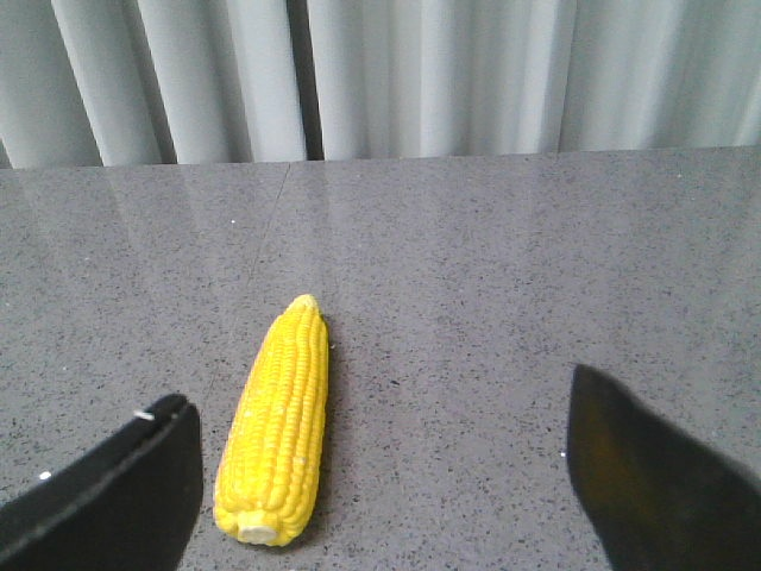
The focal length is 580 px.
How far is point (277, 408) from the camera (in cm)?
31.2
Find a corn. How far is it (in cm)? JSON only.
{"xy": [268, 475], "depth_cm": 28.0}
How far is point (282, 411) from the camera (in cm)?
31.1
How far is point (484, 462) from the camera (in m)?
0.334
